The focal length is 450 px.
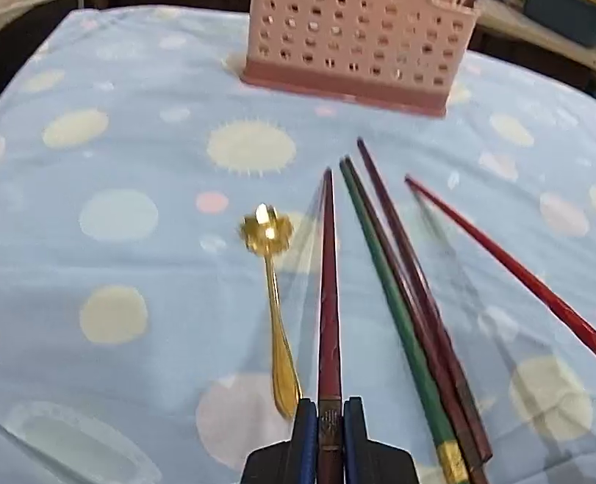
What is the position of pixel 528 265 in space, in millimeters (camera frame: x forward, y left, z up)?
(267, -149, -13)

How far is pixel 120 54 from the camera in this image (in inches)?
16.11

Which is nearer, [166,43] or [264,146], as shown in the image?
[264,146]

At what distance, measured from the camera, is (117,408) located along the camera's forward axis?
0.570ft

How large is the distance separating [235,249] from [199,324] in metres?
0.053

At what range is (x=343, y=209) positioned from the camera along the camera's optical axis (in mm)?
280

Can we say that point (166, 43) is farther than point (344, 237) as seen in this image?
Yes

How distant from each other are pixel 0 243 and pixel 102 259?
0.073 meters

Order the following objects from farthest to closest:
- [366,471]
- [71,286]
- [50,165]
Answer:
[50,165], [71,286], [366,471]

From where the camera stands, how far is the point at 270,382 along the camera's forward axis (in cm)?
19.2

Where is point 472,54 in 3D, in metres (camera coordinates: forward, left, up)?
(0.540, -0.227, 0.258)

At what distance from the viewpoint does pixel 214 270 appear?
0.765 ft

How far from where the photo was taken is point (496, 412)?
193 millimetres

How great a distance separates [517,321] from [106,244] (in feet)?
0.773

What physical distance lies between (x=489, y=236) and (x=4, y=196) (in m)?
0.325

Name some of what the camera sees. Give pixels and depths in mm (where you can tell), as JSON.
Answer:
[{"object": "bench", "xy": [50, 272], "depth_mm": 219}, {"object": "pink basket", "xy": [358, 19], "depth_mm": 333}, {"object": "gold spoon", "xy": [274, 302], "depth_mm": 224}, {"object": "dark red chopstick", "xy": [329, 287]}]

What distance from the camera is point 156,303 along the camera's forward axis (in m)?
0.214

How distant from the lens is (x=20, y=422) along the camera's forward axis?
0.526ft
